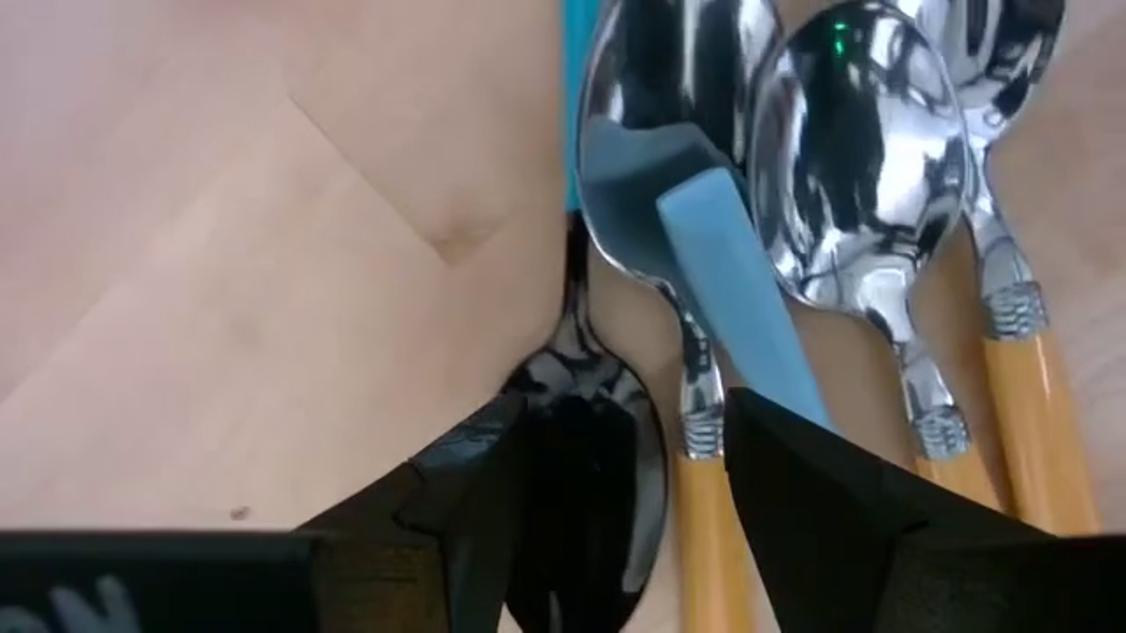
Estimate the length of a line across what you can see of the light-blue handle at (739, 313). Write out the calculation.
Physical size ≈ 1.4 cm
Edges: (712, 326), (779, 296)
Apparent size = √((779 - 712)² + (326 - 296)²) = 73 px
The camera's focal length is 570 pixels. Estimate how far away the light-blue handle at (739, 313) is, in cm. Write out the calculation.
Distance = focal length × physical size / apparent size = 570 × 1.4 / 73 = 10.9 cm
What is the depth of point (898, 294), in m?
0.11
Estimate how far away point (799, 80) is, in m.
0.10
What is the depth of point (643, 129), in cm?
10.6
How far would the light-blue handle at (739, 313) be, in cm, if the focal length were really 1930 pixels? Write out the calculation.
Distance = focal length × physical size / apparent size = 1930 × 1.4 / 73 = 37.0 cm
